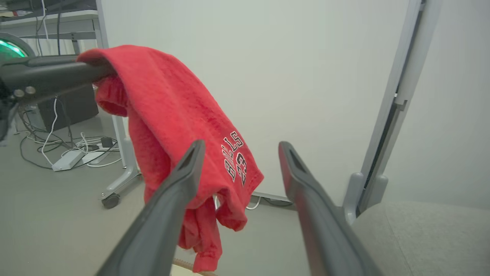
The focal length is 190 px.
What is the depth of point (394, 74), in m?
0.510
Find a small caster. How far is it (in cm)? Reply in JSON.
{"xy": [111, 200], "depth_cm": 77.1}
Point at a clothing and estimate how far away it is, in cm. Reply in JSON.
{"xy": [155, 93], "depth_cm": 13.5}
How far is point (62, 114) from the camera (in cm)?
145.9
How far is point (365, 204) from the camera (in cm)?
67.4
